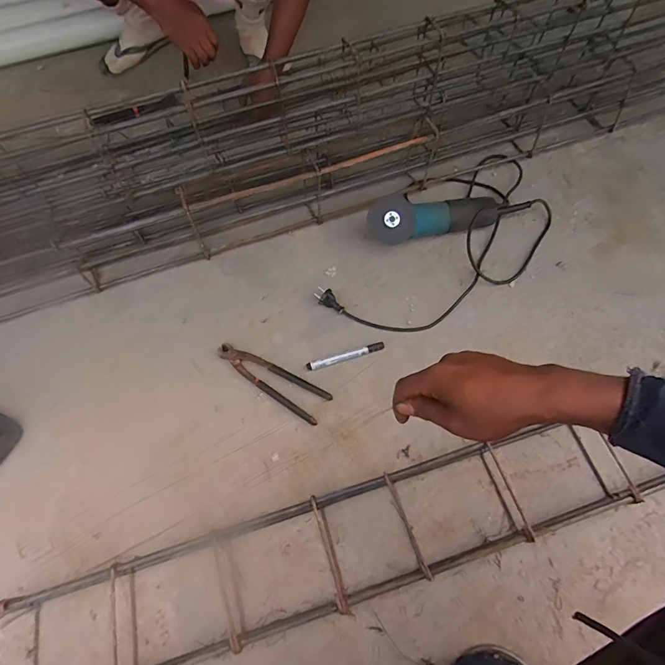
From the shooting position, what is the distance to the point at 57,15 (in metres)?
1.24

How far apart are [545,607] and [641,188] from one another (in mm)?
833

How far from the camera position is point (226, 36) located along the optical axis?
1.11 meters

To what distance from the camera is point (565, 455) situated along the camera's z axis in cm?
65.0

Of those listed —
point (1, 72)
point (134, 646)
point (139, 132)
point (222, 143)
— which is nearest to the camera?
point (134, 646)

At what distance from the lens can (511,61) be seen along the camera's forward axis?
3.065 feet

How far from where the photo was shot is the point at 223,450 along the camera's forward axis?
0.68 meters

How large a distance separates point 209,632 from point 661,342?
0.87 metres

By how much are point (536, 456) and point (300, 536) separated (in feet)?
1.29

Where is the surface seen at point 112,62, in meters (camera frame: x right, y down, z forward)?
(-0.634, -0.779, 1.179)

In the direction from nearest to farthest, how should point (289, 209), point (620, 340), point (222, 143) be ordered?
point (620, 340)
point (222, 143)
point (289, 209)

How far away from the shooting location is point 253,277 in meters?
0.85

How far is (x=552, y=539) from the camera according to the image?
600 mm

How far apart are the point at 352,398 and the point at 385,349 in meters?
0.11

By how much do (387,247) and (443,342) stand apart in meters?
0.22

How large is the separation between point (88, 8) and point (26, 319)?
1.04m

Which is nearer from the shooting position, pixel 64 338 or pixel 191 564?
pixel 191 564

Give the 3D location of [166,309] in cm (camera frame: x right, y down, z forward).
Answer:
(-32.7, -4.6, 80.4)

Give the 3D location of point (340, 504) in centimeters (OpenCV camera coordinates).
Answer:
(1.3, 26.8, 63.8)

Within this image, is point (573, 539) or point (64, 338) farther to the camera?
point (64, 338)

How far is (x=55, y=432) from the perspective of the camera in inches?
27.65

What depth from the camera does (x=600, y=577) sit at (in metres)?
0.58

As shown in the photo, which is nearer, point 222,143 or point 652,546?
point 652,546
